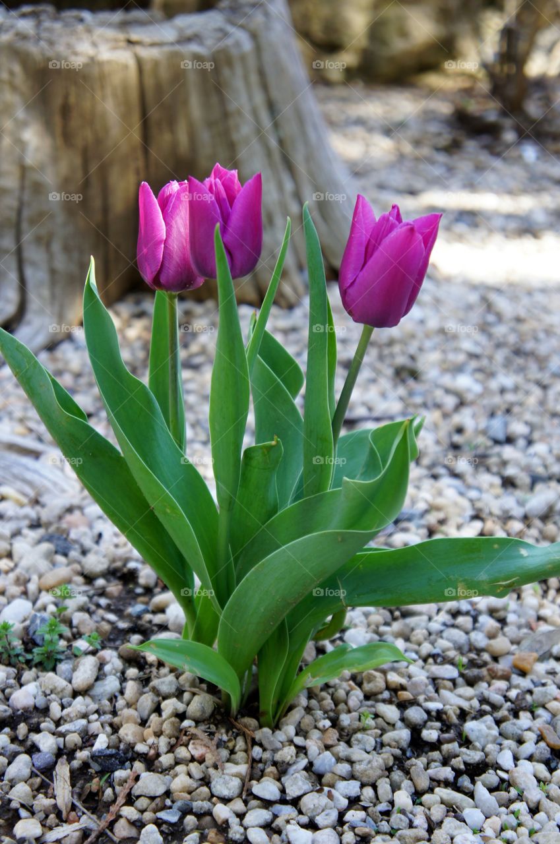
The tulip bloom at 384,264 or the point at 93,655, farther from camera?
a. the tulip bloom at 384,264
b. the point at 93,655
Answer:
b
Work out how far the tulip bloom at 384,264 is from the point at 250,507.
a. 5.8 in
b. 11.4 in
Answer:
a
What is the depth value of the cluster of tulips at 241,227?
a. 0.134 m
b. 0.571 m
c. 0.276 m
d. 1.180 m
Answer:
b
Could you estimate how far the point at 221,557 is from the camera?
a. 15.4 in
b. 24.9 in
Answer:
b
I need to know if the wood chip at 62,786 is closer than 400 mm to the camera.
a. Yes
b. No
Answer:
b
